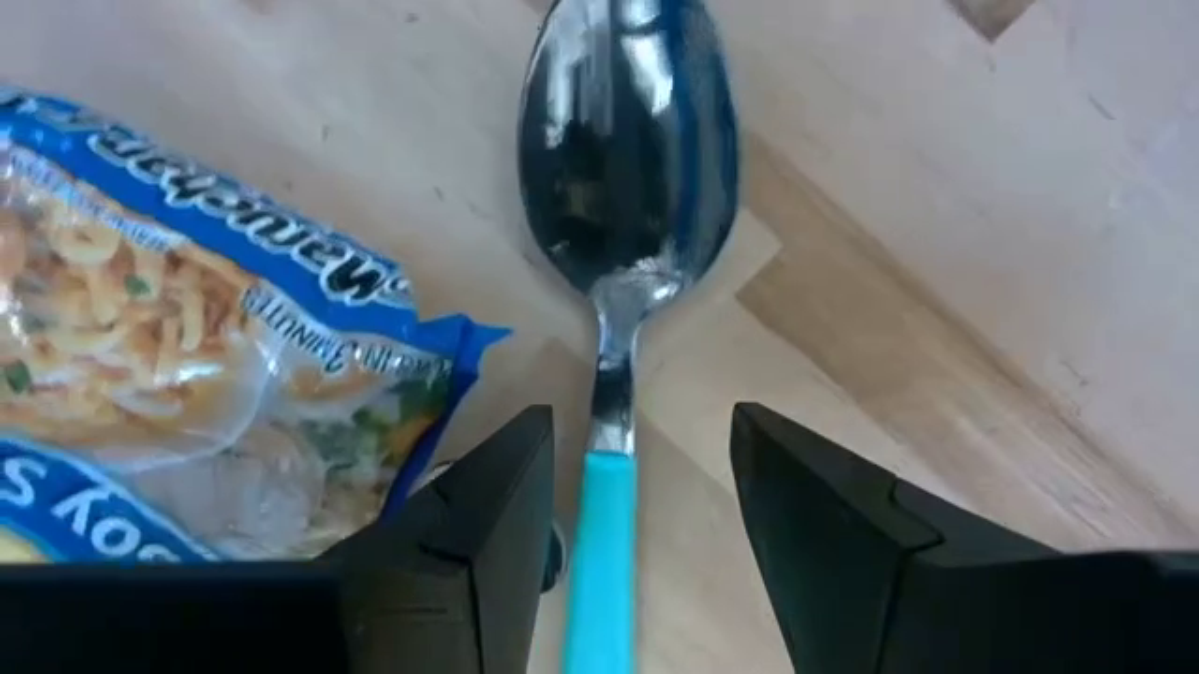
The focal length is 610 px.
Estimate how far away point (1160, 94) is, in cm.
9.3
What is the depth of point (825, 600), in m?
0.074
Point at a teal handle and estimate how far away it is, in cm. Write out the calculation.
Position in the image: (602, 624)
Edges: (572, 562), (633, 563)
Apparent span = sqrt((633 - 572)^2 + (563 - 562)^2) = 61 px
True span ≈ 1.2 cm
Depth = focal length * true span / apparent span = 610 * 1.2 / 61 = 12.0 cm
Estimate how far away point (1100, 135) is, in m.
0.096
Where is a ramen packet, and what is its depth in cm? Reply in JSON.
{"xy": [235, 384], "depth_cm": 9.0}
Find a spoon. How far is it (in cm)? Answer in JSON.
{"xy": [626, 105], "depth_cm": 9.8}
